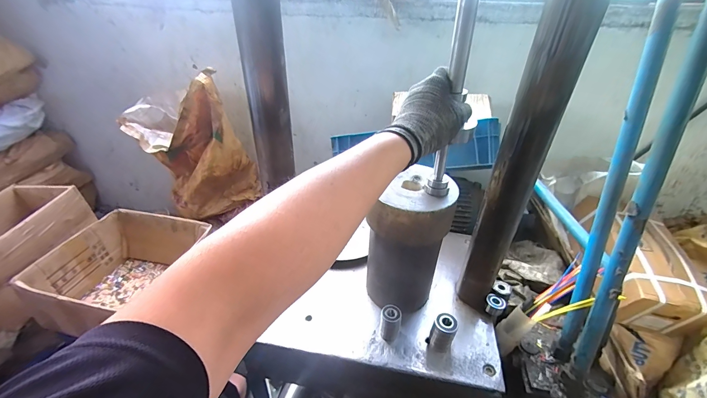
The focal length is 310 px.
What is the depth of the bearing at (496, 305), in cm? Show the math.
Edges: (485, 299), (505, 308)
Actual size ≈ 4.4 cm
Size in the image = √((505 − 485)² + (308 − 299)²) = 22 px
Depth = focal length × actual size ÷ size in the image = 310 × 4.4 ÷ 22 = 62.0 cm
